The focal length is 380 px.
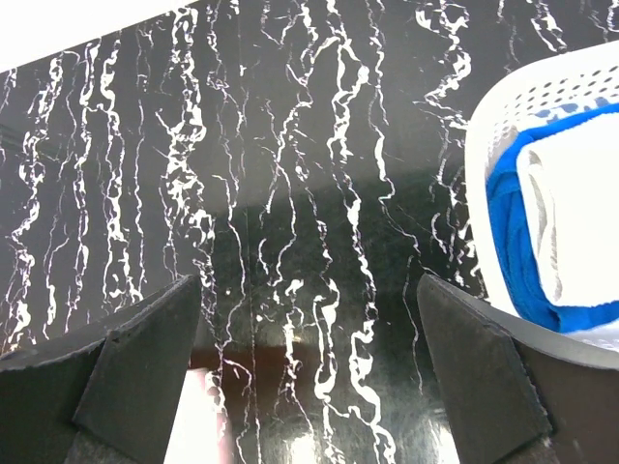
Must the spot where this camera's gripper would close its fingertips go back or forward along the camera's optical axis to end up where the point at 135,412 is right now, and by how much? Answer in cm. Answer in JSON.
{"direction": "back", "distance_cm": 5.4}

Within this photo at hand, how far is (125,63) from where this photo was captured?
0.549 meters

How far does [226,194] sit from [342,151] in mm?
149

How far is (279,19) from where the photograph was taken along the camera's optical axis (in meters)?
0.481

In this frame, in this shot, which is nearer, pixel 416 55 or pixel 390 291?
pixel 390 291

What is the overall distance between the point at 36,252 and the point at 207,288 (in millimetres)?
290

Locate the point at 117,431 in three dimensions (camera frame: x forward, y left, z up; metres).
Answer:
(0.086, 0.045, -0.045)

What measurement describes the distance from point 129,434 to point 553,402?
0.306 ft

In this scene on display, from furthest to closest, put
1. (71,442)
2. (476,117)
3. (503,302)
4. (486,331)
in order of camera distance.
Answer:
(476,117)
(503,302)
(486,331)
(71,442)

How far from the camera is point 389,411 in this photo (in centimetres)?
36.2

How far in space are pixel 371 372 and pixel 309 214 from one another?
178 millimetres

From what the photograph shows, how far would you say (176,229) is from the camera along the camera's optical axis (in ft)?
1.545

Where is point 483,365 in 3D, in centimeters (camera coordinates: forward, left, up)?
(9.5, -4.3, -3.3)

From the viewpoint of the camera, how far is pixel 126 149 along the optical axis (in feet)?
1.703

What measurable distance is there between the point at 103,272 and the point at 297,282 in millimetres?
270

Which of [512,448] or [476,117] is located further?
[476,117]

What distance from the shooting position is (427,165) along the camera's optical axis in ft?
1.285

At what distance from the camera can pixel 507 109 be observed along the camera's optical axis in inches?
12.25

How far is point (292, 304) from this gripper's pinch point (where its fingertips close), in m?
0.267

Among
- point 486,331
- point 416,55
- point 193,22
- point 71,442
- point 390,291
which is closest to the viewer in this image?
point 71,442

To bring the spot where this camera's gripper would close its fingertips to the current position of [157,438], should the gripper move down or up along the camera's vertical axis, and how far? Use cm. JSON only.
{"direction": "down", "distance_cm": 3.9}

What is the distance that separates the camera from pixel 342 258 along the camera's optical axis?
1.318 feet

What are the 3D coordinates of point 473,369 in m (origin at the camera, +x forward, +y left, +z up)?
(0.100, -0.043, -0.036)

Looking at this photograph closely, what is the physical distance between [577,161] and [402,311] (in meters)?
0.194

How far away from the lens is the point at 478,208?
28.6 centimetres

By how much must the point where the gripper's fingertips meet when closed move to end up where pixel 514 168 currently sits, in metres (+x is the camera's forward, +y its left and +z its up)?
(0.151, -0.162, 0.073)

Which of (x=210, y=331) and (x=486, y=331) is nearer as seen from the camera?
(x=486, y=331)
